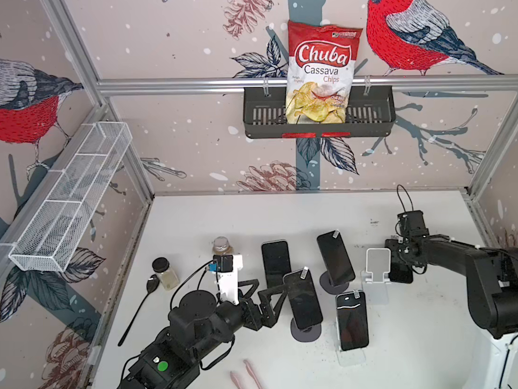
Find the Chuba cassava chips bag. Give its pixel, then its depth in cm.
(321, 61), 84.3 cm
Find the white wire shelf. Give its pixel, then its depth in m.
(69, 211), 0.769 m
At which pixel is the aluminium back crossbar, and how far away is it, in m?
(260, 84), 0.925 m
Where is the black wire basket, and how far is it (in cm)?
(371, 112), 95.9 cm
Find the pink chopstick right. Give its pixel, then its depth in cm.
(250, 375), 82.3 cm
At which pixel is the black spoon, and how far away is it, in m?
(152, 283), 0.990 m
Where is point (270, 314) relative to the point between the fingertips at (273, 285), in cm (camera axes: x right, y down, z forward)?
0.0, 3.6, -8.8
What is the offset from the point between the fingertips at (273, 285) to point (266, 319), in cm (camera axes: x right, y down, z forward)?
-0.8, 4.5, -8.7
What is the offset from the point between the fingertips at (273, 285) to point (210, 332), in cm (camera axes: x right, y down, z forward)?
-9.2, 4.5, -15.8
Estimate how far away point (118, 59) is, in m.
0.917
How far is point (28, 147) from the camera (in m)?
0.753
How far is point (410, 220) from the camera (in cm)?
85.2
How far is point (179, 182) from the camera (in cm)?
124.4
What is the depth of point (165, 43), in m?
0.887
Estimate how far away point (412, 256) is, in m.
0.793
